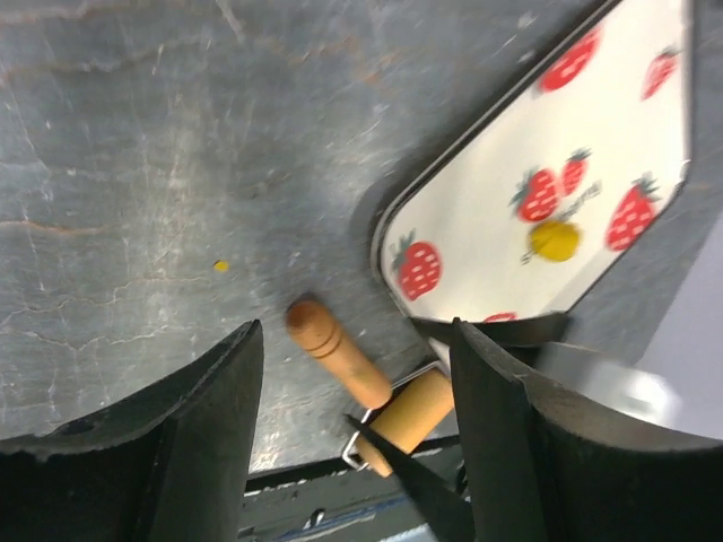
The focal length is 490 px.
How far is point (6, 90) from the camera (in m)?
0.197
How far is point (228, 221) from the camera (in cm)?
27.5
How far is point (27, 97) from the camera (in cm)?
20.2
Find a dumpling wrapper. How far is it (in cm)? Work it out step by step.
Pixel: (555, 239)
Edges: (529, 235), (578, 245)
Size in pixels = √((578 - 529)² + (245 - 235)²) = 50 px
Actual size ≈ 4.4 cm
Depth = focal length × actual size / size in pixels = 490 × 4.4 / 50 = 43.1 cm
